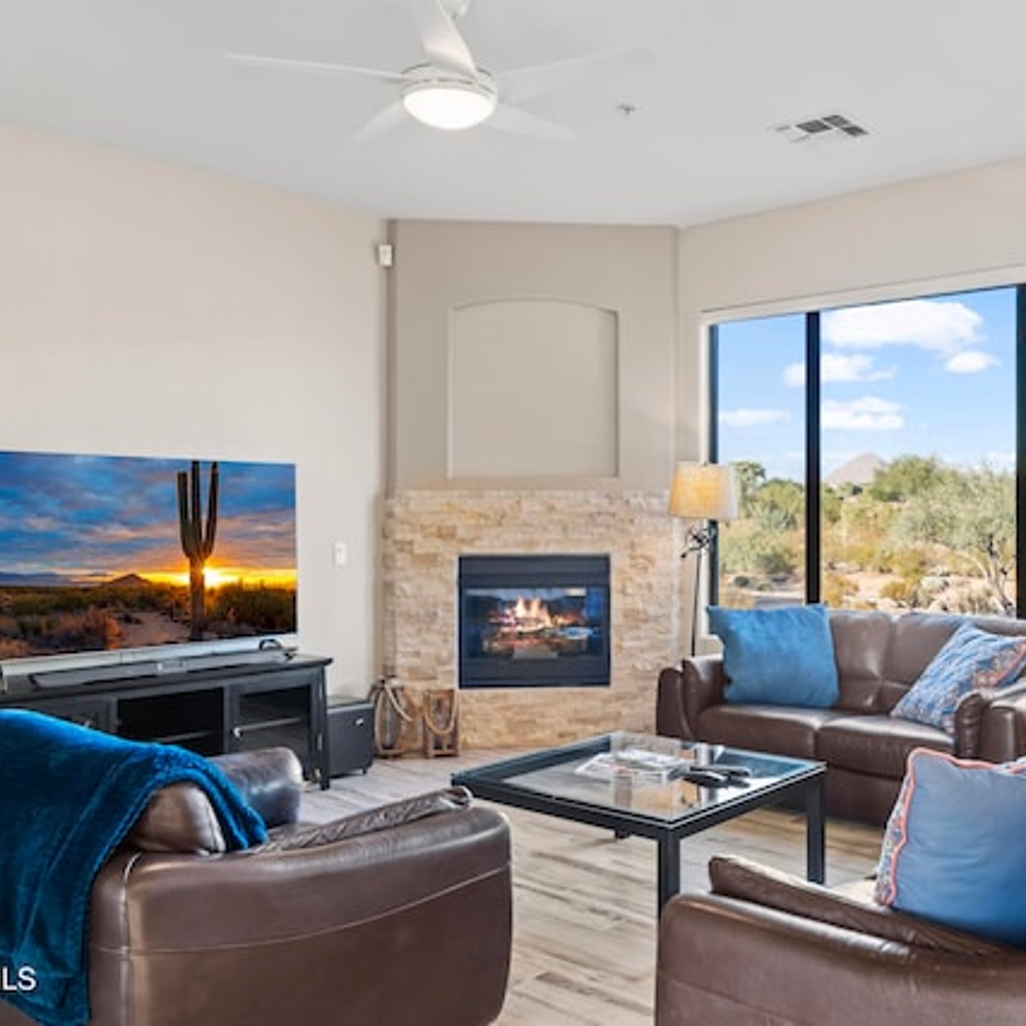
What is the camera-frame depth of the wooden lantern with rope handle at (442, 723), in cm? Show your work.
Opposite edges: (439, 688), (441, 757)
True size parallel to the image plane ≈ 37.7 cm
Size in pixels = √((441 − 439)² + (757 − 688)²) = 69 px
Focal length ≈ 1080 px
Depth = focal length × true size / size in pixels = 1080 × 37.7 / 69 = 590.1 cm
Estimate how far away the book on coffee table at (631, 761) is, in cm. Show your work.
Opposite edges: (574, 769), (682, 763)
True size parallel to the image plane ≈ 37.2 cm
Size in pixels = √((682 − 574)² + (769 − 763)²) = 108 px
Depth = focal length × true size / size in pixels = 1080 × 37.2 / 108 = 372.0 cm
